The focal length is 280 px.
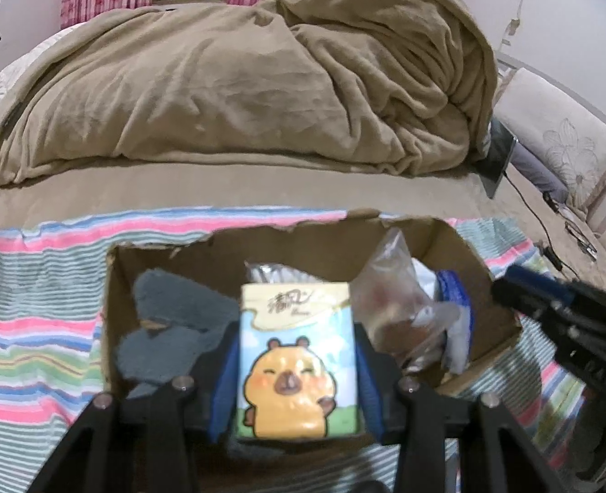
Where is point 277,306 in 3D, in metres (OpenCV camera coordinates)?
(-0.010, 0.024, 0.109)

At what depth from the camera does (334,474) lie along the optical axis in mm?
125

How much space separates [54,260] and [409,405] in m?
0.275

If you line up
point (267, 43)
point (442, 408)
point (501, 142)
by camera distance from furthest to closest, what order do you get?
point (501, 142), point (267, 43), point (442, 408)

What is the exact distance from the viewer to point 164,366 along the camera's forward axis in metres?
0.099

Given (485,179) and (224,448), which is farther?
(485,179)

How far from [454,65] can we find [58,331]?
0.654 m

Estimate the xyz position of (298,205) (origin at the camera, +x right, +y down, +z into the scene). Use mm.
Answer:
(-5, -49, 338)

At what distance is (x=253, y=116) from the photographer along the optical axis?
341 millimetres

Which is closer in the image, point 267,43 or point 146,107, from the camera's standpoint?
point 146,107

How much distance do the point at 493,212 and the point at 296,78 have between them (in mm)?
477

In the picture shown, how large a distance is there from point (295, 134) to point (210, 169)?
0.127 meters

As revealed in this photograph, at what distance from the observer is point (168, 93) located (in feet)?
0.939

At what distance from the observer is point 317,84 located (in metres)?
0.351

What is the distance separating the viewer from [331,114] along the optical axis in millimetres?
368

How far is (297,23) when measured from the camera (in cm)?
40.2

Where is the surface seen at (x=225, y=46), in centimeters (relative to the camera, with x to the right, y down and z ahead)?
(-10.7, -28.7, 31.2)

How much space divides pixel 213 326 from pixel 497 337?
0.207 meters

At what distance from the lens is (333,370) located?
3.70 inches

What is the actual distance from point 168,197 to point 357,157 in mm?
286

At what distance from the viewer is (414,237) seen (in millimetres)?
220

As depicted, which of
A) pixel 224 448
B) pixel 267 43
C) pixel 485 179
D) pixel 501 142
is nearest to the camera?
pixel 224 448
